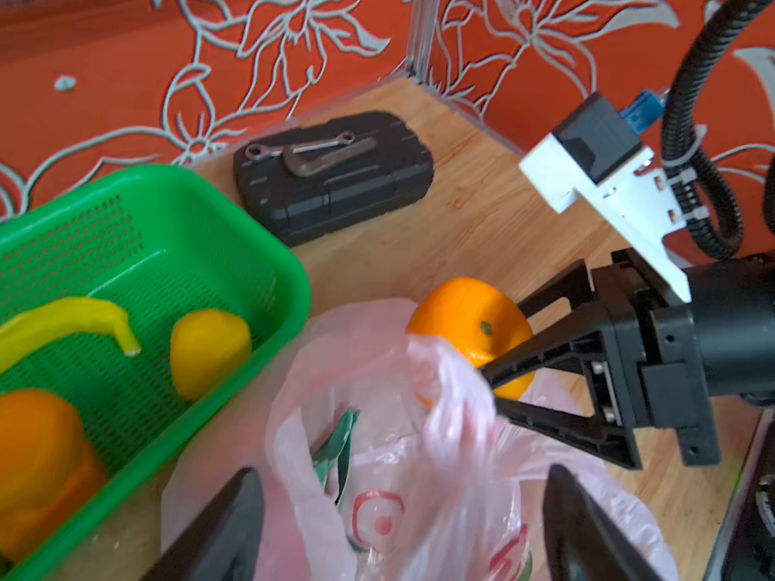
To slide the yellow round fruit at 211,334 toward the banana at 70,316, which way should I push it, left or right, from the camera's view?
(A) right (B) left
B
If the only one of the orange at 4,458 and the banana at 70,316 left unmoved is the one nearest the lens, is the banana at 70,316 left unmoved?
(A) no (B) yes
A
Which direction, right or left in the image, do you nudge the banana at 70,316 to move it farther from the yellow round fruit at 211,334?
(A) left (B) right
A
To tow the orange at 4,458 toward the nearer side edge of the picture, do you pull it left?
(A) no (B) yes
B
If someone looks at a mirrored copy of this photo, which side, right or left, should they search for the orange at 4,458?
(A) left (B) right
B
